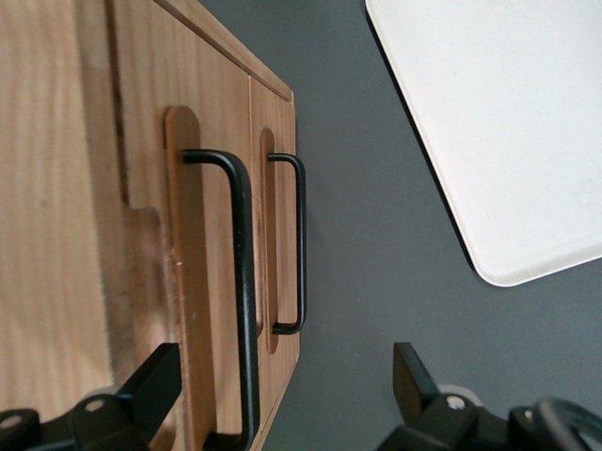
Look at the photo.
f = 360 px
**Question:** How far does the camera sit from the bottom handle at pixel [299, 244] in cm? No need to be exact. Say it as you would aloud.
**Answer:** Thirty-three centimetres.

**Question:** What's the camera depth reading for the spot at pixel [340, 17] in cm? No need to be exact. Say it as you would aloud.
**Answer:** Forty-one centimetres.

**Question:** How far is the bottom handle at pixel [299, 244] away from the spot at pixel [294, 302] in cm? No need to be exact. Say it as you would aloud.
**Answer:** Twelve centimetres.

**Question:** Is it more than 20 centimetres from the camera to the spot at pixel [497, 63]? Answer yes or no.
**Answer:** Yes.

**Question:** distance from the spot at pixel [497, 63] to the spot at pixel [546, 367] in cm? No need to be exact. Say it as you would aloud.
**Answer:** Thirty-six centimetres.

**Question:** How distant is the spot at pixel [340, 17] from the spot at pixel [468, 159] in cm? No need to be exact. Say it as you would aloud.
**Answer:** Twenty-two centimetres.

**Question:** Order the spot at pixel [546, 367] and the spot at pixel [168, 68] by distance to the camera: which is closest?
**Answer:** The spot at pixel [168, 68].

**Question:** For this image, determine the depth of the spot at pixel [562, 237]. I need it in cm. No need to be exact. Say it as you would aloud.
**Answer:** Forty centimetres.

